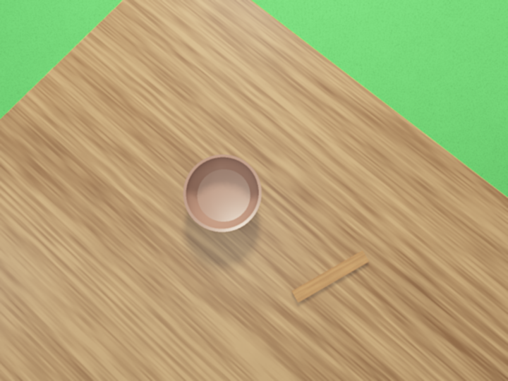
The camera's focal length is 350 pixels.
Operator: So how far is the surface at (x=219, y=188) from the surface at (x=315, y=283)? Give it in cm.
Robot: About 14.6 cm
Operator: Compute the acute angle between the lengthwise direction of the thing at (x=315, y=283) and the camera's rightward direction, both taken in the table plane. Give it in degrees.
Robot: About 29 degrees
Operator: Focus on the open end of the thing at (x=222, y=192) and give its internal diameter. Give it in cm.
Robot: About 7.7 cm
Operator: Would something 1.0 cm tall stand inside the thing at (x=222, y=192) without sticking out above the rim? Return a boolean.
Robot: True
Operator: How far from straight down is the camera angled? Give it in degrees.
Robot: About 10 degrees
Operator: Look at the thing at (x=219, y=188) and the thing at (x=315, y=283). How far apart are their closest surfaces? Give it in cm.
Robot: About 8.8 cm
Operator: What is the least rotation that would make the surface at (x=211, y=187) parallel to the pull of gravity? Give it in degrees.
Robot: About 90 degrees
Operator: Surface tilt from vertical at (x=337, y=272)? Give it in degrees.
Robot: About 90 degrees
